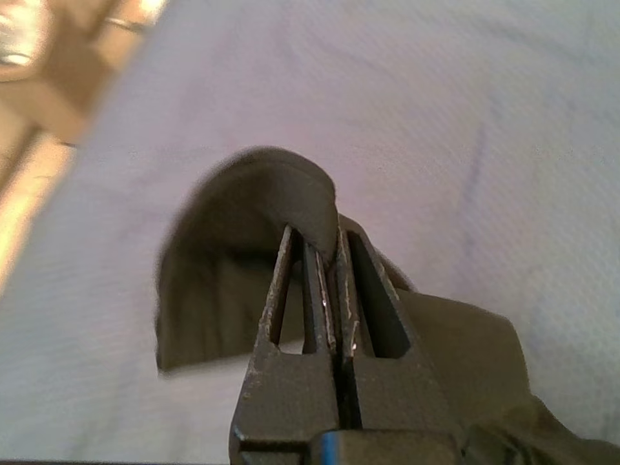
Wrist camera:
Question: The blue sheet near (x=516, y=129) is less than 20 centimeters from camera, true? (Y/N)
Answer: N

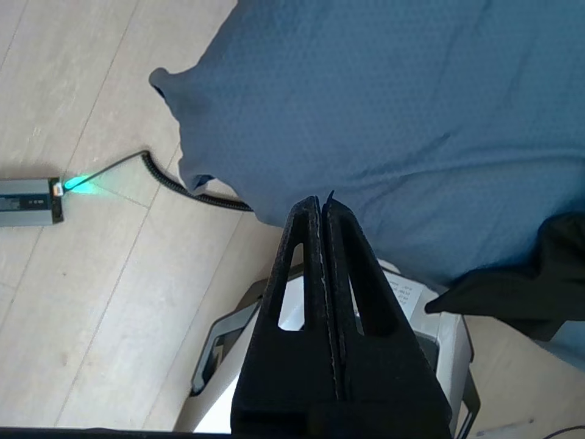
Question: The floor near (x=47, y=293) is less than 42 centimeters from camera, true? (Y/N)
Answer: N

